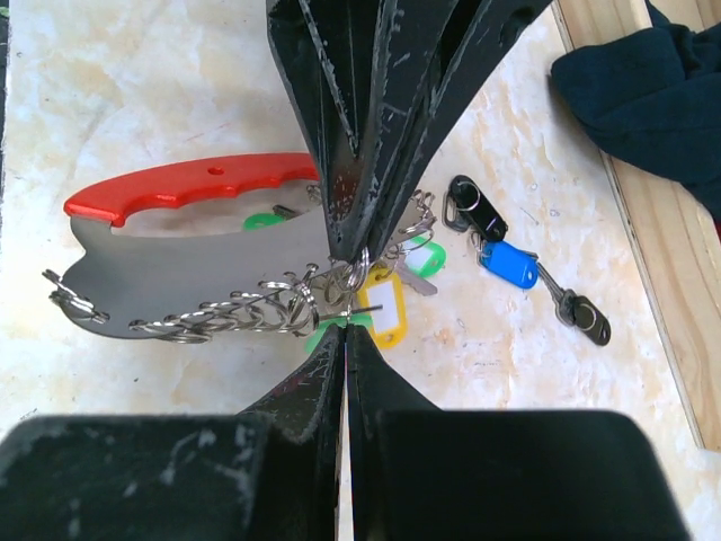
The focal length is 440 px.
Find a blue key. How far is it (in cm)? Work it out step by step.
Location: (501, 258)
Edge pixels: (502, 278), (518, 249)
Apparent size = sqrt((518 - 502)^2 + (278 - 249)^2) = 33 px
Actual size: about 2.2 cm
Distance from the camera = focal length * actual size / apparent size = 440 * 2.2 / 33 = 29.3 cm
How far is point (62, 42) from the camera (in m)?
0.181
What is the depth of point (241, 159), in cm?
19.2
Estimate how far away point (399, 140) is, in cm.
11.5
